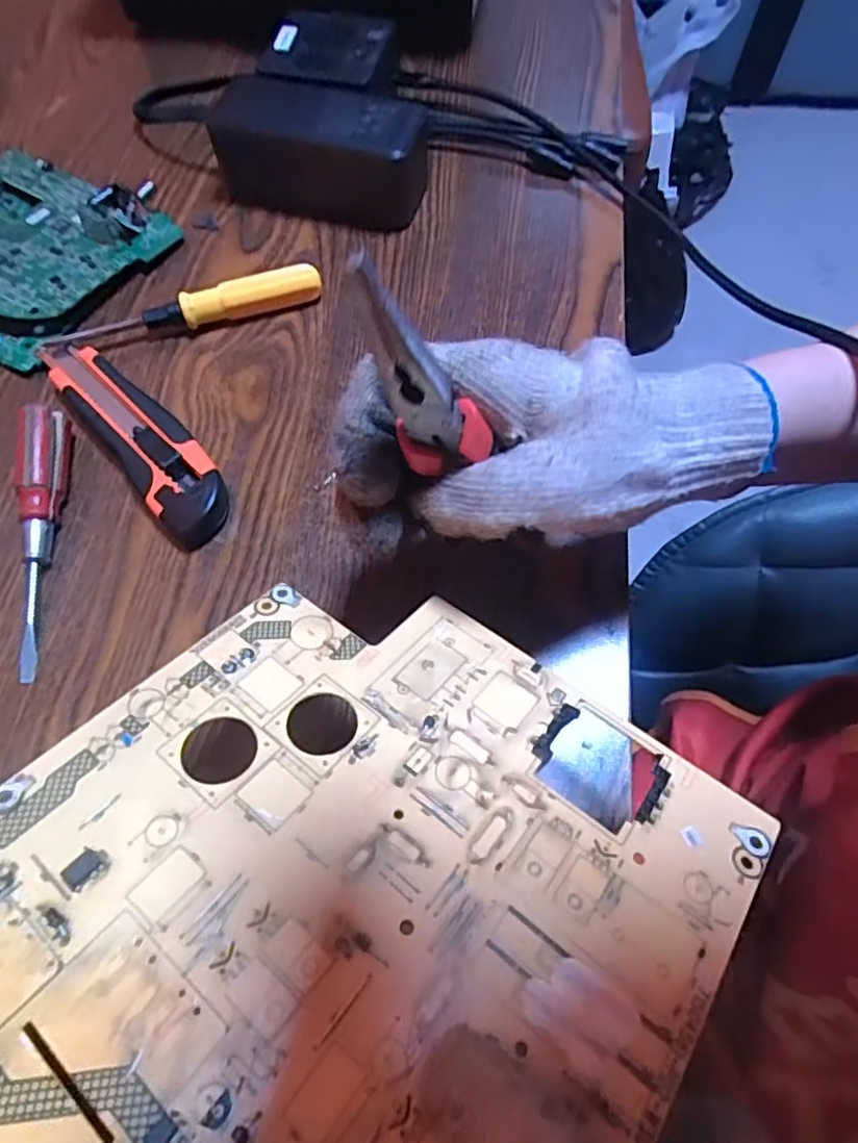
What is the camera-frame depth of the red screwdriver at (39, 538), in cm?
31.9
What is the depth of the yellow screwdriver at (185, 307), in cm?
38.4
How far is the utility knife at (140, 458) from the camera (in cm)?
34.7
